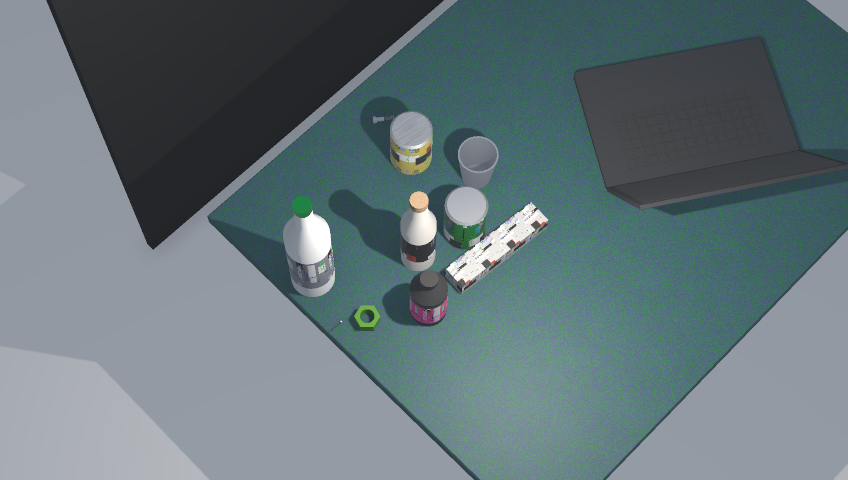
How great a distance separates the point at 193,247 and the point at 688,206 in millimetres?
1157

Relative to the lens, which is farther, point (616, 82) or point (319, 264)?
point (616, 82)

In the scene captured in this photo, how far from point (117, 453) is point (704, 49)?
1434 mm

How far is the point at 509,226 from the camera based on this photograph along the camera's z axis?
2560mm

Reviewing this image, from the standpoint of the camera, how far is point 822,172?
2433 mm

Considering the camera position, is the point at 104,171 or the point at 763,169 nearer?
the point at 763,169

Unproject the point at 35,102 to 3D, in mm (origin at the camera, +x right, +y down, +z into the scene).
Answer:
(-885, -313, 3379)

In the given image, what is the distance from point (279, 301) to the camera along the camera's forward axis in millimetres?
3196

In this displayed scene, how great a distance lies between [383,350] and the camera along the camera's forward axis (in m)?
2.509

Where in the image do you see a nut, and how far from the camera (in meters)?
[367, 325], 2.505 meters

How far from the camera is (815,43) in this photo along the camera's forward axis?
2.753 m

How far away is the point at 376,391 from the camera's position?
3.120 m

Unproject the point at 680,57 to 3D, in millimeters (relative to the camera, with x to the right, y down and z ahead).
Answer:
(471, -335, 2724)

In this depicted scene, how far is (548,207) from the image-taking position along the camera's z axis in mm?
2616

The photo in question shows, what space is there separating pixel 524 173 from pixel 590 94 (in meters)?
0.197

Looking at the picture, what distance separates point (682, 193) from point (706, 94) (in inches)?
13.04

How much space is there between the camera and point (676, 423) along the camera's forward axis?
10.168ft

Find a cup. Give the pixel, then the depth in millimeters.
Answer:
[477, 161], 2634 millimeters

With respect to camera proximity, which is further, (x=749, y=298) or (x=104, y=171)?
(x=104, y=171)
